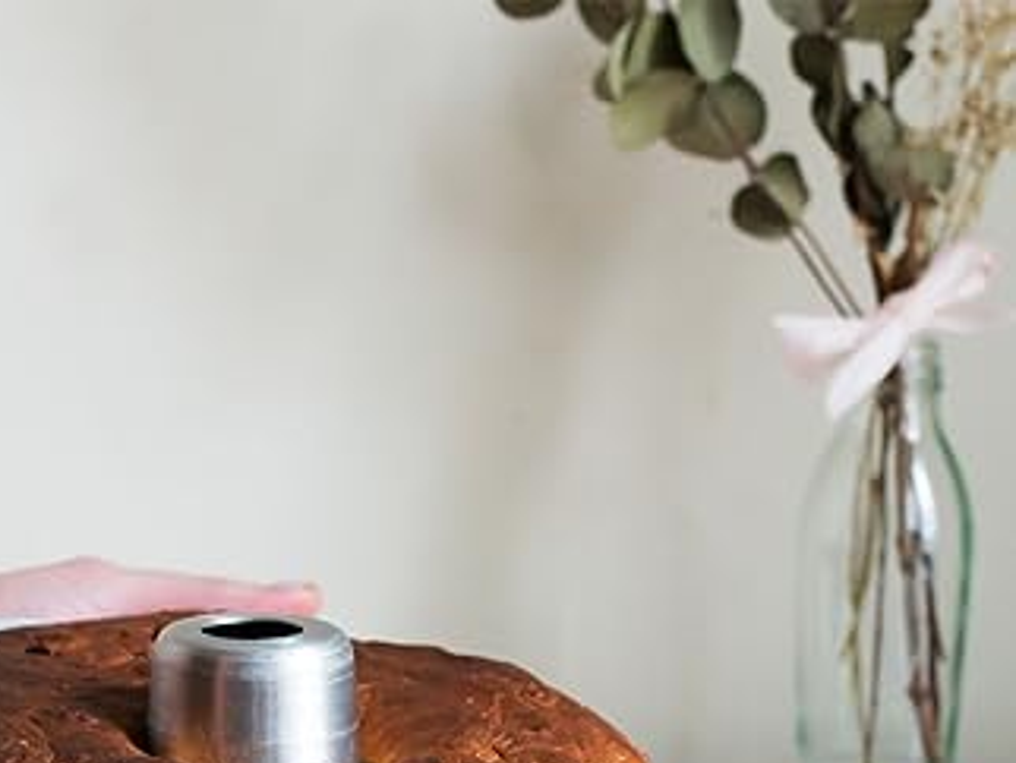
Tell me how far into the scene the green eucalyptus leaf at [720, 121] sits, measured from the camera. Reply in plain English. Answer: It's about 4.9 feet away.
Tell me how wide the green eucalyptus leaf at [720, 121] is. Reply in plain English. Answer: Around 0.1 feet, I'd say.
Camera distance of the clear glass jar at [878, 638]? Reply in plain English. Answer: Roughly 5.0 feet from the viewpoint.
